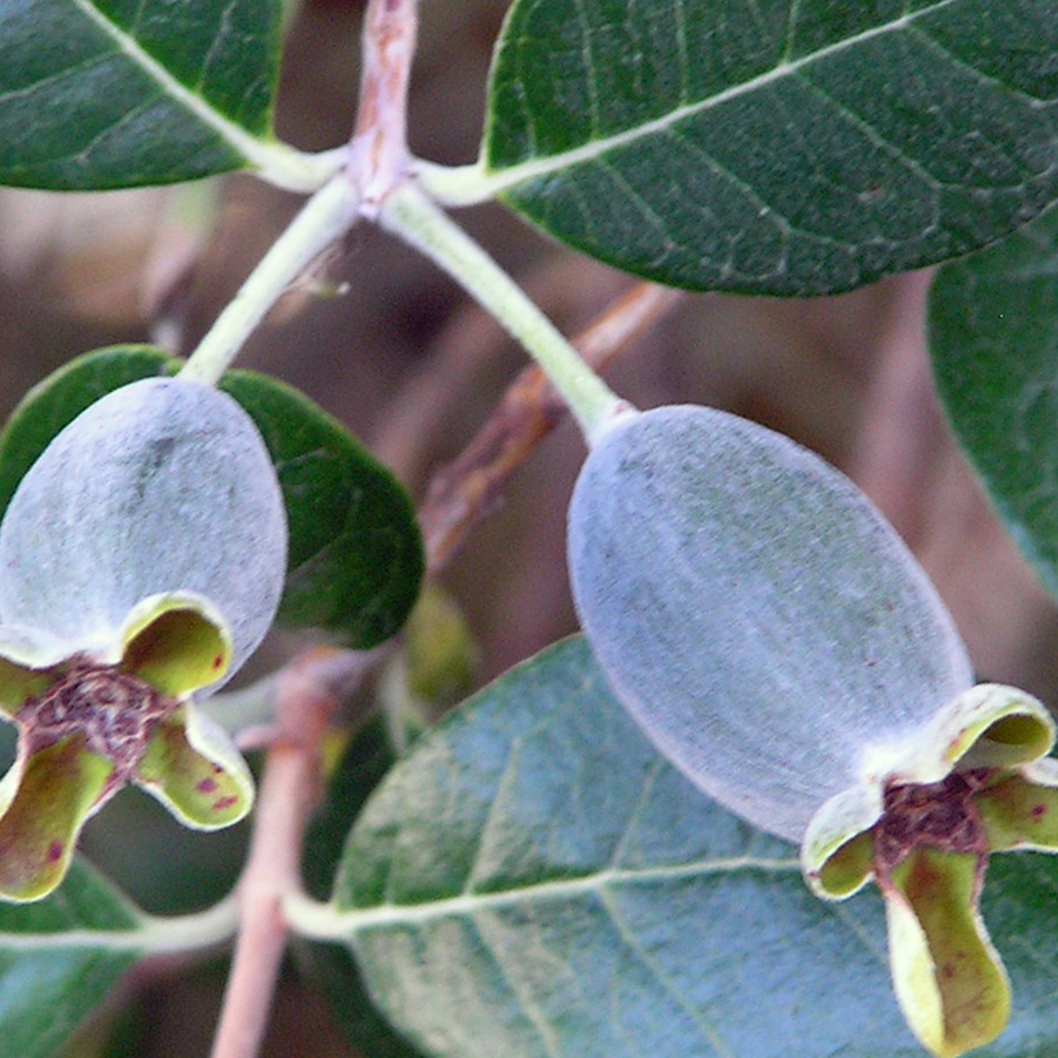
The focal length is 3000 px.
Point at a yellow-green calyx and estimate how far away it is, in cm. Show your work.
Position in the image: (951, 848)
Edge pixels: (908, 1025), (1002, 687)
Apparent size = sqrt((1002 - 908)**2 + (1025 - 687)**2) = 351 px
Real size ~ 1.9 cm
Distance = focal length * real size / apparent size = 3000 * 1.9 / 351 = 16.2 cm
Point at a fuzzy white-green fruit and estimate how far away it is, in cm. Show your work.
Position in the image: (822, 692)
Edge pixels: (610, 428), (1006, 1020)
Apparent size = sqrt((1006 - 610)**2 + (1020 - 428)**2) = 712 px
Real size ~ 4.0 cm
Distance = focal length * real size / apparent size = 3000 * 4.0 / 712 = 16.9 cm
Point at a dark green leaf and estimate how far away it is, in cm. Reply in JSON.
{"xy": [710, 943], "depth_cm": 18.7}
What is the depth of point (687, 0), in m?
0.18
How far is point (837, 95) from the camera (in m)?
0.18
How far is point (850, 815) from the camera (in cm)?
16.2
